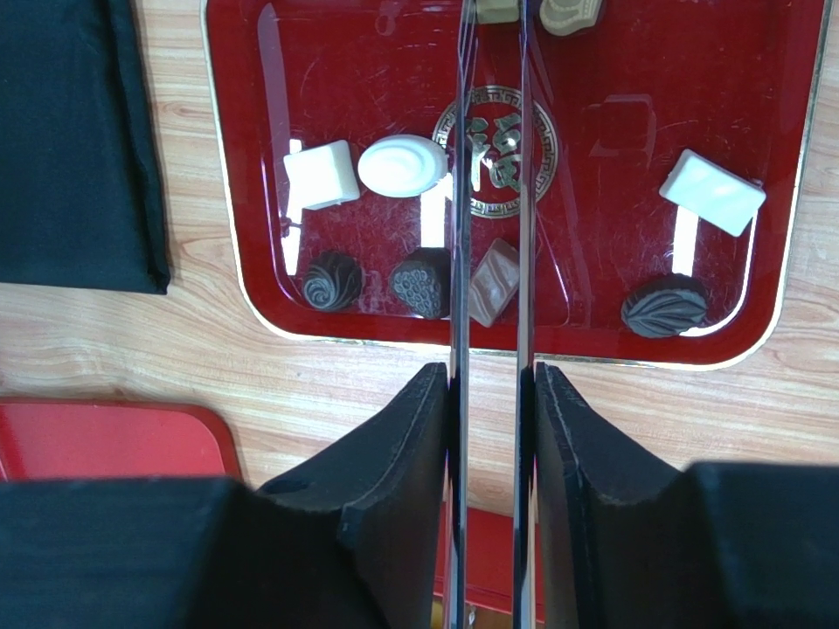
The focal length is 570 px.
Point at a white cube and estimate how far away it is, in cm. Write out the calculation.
Position in the image: (703, 189)
Endpoints: (672, 171), (754, 216)
Apparent span = √((754 - 672)² + (216 - 171)²) = 94 px
Real span ≈ 3.8 cm
Depth = focal length · real span / apparent span = 570 · 3.8 / 94 = 23.0 cm
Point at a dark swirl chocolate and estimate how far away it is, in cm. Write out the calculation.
Position in the image: (664, 308)
Endpoints: (652, 281), (678, 334)
Apparent span = √((678 - 652)² + (334 - 281)²) = 59 px
Real span ≈ 2.5 cm
Depth = focal length · real span / apparent span = 570 · 2.5 / 59 = 24.2 cm
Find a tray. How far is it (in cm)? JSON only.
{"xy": [688, 72], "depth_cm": 21.9}
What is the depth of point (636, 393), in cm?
26.7
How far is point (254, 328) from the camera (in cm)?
29.9
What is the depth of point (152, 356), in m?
0.319
